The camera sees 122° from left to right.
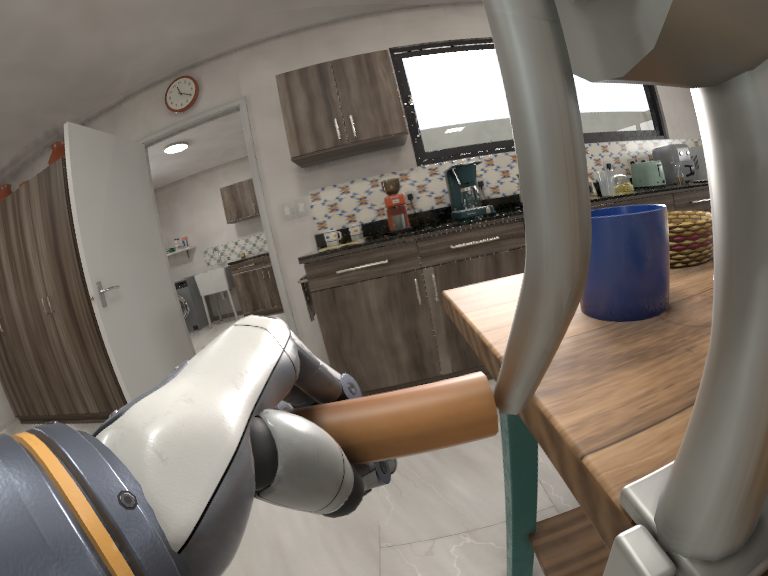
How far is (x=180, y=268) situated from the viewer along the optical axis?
18.290ft

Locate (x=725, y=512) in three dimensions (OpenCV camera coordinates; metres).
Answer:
(0.114, 0.075, 0.064)

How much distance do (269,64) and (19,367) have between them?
351.0cm

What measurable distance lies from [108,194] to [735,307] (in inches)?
100.07

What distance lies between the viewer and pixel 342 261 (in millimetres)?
1807

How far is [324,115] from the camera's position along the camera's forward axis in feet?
6.309

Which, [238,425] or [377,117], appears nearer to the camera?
[238,425]

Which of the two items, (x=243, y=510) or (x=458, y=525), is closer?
(x=243, y=510)

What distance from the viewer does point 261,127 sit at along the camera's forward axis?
7.286 feet

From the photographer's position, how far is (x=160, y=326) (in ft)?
7.046

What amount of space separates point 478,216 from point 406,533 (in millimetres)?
1662

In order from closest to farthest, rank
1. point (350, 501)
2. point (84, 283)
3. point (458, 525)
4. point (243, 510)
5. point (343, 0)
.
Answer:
point (243, 510), point (350, 501), point (458, 525), point (343, 0), point (84, 283)

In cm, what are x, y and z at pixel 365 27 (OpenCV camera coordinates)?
(-13.1, -184.1, 209.3)

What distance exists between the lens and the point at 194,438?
0.067 metres

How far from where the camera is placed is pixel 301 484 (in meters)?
0.090

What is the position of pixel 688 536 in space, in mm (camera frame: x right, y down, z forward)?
(110, 90, 74)

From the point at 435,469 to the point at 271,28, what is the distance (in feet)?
9.146

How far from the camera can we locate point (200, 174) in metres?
5.287

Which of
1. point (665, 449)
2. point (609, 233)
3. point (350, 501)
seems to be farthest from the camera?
point (609, 233)

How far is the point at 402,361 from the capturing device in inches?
75.34

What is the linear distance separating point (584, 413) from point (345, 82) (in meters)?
2.152

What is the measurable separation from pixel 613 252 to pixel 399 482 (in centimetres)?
130.0

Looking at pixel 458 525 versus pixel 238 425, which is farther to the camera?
pixel 458 525
